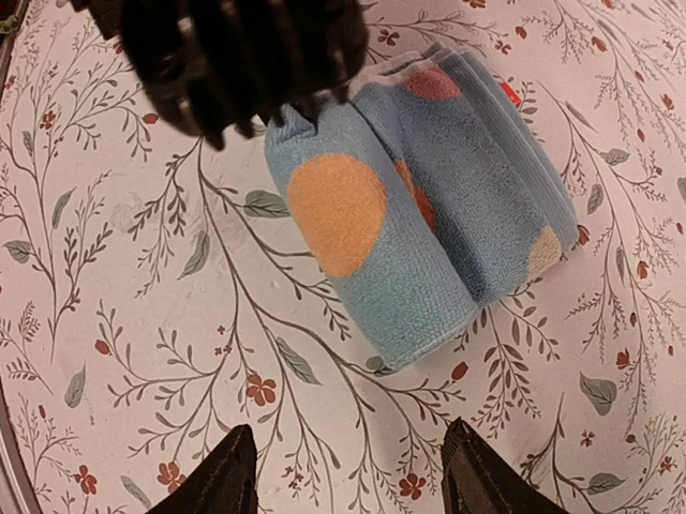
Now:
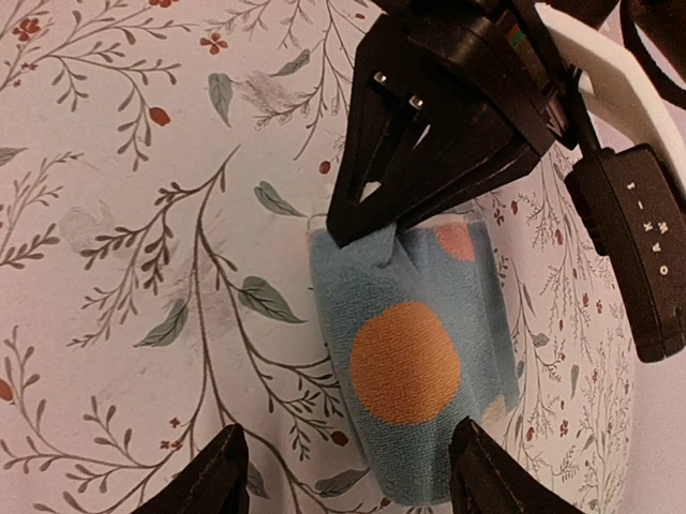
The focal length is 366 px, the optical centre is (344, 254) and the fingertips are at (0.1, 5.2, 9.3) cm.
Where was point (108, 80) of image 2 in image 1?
[110, 117]
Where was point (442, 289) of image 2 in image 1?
[433, 134]
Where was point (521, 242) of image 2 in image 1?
[545, 62]
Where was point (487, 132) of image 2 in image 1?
out of view
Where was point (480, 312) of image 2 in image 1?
[488, 142]
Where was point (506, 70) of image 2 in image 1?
out of view
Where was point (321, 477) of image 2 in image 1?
[369, 354]
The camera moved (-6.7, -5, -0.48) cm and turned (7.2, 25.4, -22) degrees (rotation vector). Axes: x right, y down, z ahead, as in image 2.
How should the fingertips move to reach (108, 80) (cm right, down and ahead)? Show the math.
Match in image 1: (110, 117)
Lens distortion: significant, but it mostly cancels in the depth
With the camera's turn undone = (110, 117) rotated by (-7.2, -25.4, 22) degrees = (-87, -29)
Disparity in x = -87 - 108 = -195 px
Pixels from centre = -87 - 344 = -431 px
Depth = (focal length * move right - pixels from centre * move ahead) / disparity = (366 * (-6.7) - (-431) * (-0.48)) / (-195) = (-2452.2 - 206.88) / (-195) = -2659.08 / (-195) = 13.6 cm
Right of the camera: about -11.3 cm
Down from the camera: about -8.3 cm
From the fingertips = (right, down, depth) - fingertips = (-11.3, -8.3, 13.6) - (0.1, 5.2, 9.3) = (-11.4, -13.5, 4.3) cm
Between the fingers? no
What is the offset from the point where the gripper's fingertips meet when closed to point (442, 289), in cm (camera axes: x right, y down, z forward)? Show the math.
Match in image 1: (433, 134)
Lens distortion: small
With the camera's turn undone = (433, 134) rotated by (-7.2, -25.4, 22) degrees = (300, 195)
Disparity in x = 300 - 442 = -142 px
Pixels from centre = 300 - 344 = -44 px
Depth = (focal length * move right - pixels from centre * move ahead) / disparity = (366 * (-6.7) - (-44) * (-0.48)) / (-142) = (-2452.2 - 21.12) / (-142) = -2473.32 / (-142) = 17.4 cm
Right of the camera = (x - centre x) * depth / focal length = (442 - 344) * 17.4 / 366 = 4.7 cm
Down from the camera = (y - centre y) * depth / focal length = (289 - 254) * 17.4 / 366 = 1.7 cm
From the fingertips = (right, down, depth) - fingertips = (4.7, 1.7, 17.4) - (0.1, 5.2, 9.3) = (4.6, -3.5, 8.1) cm
Between the fingers? no
